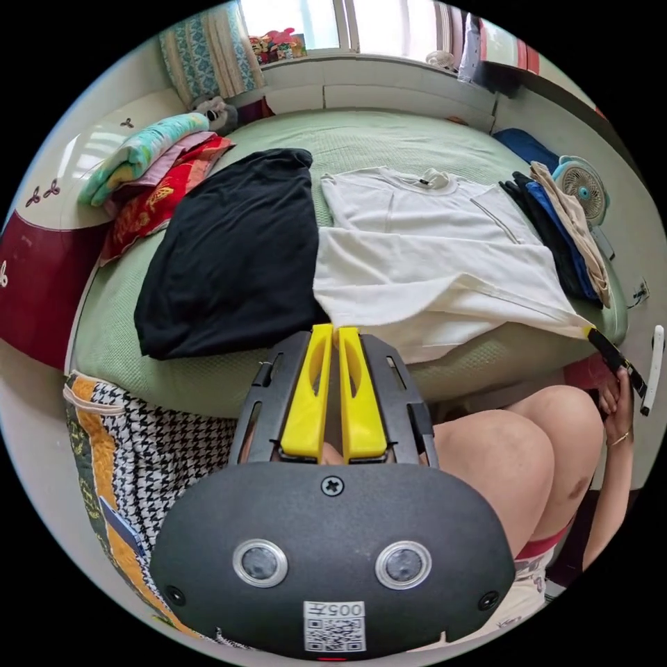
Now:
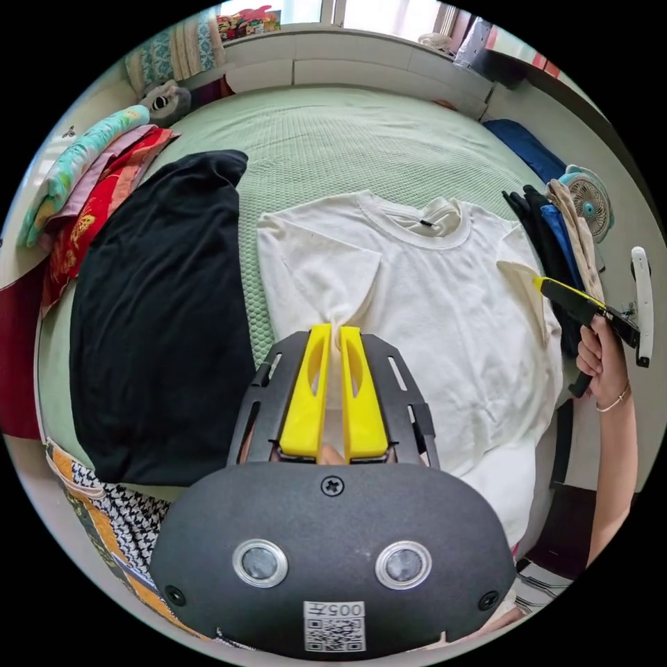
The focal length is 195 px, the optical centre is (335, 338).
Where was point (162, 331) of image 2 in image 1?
[258, 233]
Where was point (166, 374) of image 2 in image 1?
[255, 257]
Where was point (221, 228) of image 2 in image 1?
[304, 187]
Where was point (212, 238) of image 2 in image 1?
[297, 192]
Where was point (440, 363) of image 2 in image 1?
[452, 273]
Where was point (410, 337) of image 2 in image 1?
[428, 256]
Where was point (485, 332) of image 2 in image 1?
[485, 261]
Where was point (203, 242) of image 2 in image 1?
[291, 192]
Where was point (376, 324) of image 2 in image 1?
[403, 246]
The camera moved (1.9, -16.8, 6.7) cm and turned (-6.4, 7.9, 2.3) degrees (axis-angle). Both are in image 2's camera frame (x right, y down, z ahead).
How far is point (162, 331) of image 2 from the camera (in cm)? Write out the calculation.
Same point in image 1: (258, 233)
Lens distortion: too large to triangulate
Depth by eye ~ 14.8 cm
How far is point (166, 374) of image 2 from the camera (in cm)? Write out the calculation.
Same point in image 1: (255, 257)
Lens distortion: too large to triangulate
Depth by eye ~ 14.8 cm
